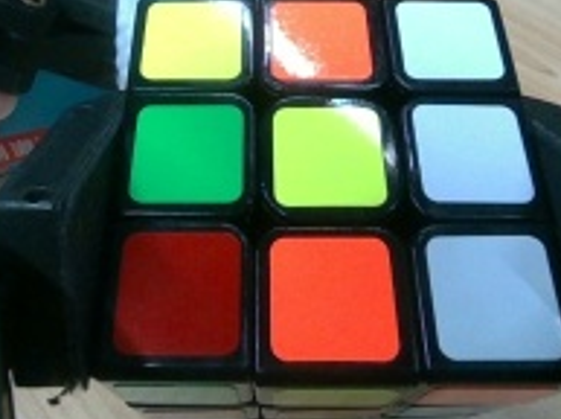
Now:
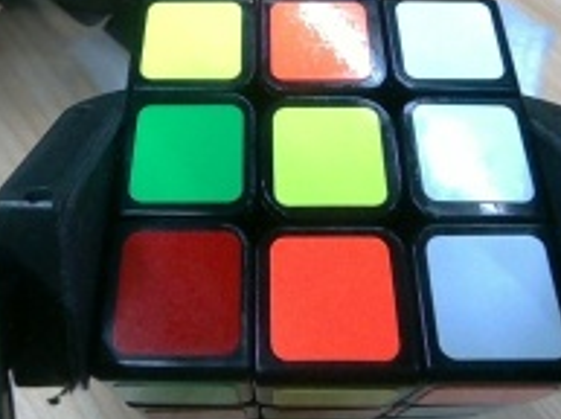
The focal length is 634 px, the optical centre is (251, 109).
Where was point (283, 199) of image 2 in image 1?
moved
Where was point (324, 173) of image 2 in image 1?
moved
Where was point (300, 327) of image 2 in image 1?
moved
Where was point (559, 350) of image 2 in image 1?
on the gripper
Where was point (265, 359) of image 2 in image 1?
on the gripper
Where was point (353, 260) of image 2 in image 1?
moved
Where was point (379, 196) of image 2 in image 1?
moved
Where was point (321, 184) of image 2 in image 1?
moved
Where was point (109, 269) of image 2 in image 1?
on the gripper
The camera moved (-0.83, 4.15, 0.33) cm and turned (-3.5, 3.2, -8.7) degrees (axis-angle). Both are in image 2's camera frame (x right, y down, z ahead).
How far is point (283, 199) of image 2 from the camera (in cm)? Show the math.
Same point in image 1: it moved, so can't triangulate
Estimated depth ≈ 7.5 cm
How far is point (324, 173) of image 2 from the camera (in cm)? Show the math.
Same point in image 1: it moved, so can't triangulate
Estimated depth ≈ 7.6 cm
